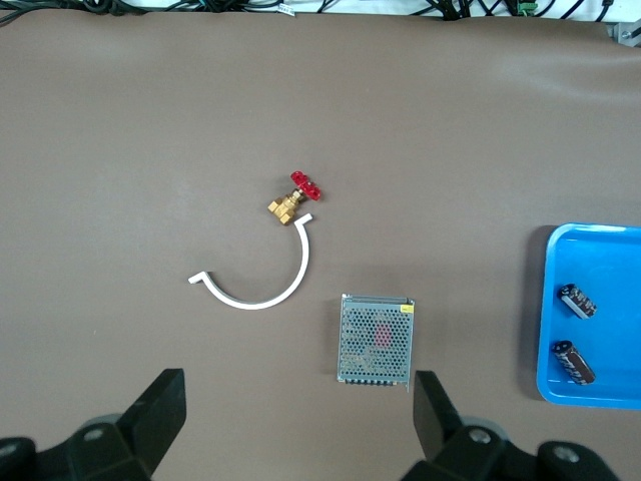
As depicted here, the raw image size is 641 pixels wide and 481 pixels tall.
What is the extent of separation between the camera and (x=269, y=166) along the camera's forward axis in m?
0.574

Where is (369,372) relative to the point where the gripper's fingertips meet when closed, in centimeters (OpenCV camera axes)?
(7.4, 11.7, 38.1)

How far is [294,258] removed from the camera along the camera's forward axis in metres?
0.577

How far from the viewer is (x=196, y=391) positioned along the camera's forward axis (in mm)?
578

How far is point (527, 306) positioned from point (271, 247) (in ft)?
1.296

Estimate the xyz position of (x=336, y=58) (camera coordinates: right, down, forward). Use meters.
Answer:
(0.018, -0.276, 0.574)

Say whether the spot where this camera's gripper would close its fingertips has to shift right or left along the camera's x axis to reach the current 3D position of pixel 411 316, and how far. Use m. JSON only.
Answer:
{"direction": "right", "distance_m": 0.132}

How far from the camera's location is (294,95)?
573 mm

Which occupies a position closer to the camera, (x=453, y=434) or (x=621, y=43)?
(x=453, y=434)

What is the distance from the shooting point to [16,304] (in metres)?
0.571

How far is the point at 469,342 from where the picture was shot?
58.3 cm

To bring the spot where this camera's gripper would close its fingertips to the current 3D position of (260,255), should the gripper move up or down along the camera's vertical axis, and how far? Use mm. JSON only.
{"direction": "up", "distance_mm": 47}

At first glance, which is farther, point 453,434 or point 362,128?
point 362,128

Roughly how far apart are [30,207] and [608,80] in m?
0.885

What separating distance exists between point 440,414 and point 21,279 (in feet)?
2.177

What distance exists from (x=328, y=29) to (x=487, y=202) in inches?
13.81

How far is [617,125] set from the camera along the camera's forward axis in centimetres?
58.2

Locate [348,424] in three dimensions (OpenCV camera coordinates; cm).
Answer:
(3.7, 27.0, 58.2)

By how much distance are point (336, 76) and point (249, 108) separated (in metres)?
0.136

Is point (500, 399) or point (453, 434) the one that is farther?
point (500, 399)

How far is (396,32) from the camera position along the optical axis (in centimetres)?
57.5

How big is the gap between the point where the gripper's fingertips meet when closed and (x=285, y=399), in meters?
0.451

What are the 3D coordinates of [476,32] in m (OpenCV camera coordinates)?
(0.229, -0.318, 0.577)

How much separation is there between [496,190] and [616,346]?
29.9 cm

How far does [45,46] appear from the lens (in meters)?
0.567
